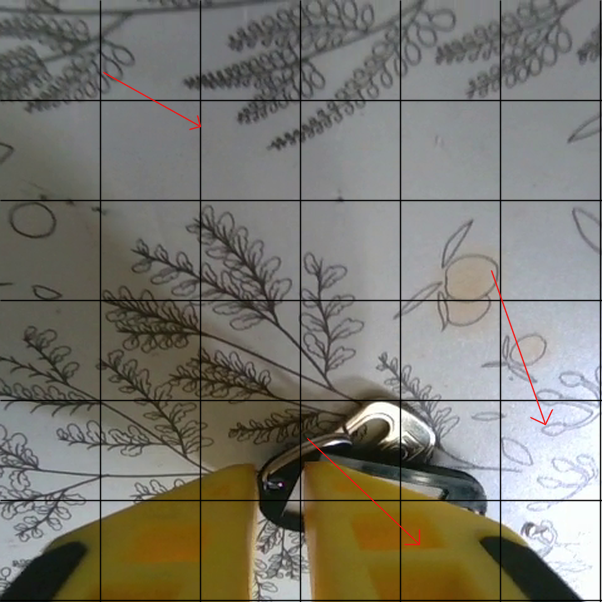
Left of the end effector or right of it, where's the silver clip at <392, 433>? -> Should be right.
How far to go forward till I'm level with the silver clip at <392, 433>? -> Roughly 0.005m ahead of the tips.
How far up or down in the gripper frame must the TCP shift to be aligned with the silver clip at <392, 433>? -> Moving 0.008m up aligns it.
